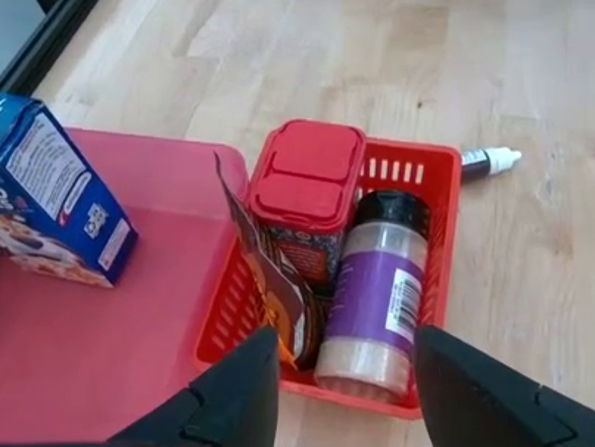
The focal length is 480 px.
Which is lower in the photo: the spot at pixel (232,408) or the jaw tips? The spot at pixel (232,408) is lower in the photo.
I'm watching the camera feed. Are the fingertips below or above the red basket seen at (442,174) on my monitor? The fingertips appear below the red basket seen at (442,174) in the picture.
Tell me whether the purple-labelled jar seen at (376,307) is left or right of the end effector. Confirmed: right.
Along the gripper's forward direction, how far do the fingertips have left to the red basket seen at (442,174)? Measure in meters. Looks like 0.176 meters.
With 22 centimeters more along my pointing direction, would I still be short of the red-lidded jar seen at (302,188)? Nope
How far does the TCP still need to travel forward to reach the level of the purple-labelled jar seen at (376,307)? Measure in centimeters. Still 11.8 centimeters.
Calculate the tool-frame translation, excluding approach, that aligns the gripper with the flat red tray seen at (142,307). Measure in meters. Move 0.111 meters left and 0.078 meters down.
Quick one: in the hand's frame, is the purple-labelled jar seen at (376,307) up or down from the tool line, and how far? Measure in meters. It's 0.048 meters down in the gripper's frame.
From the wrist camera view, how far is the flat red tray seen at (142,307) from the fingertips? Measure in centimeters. My estimate: 22.4 centimeters.
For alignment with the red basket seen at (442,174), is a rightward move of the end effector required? Yep
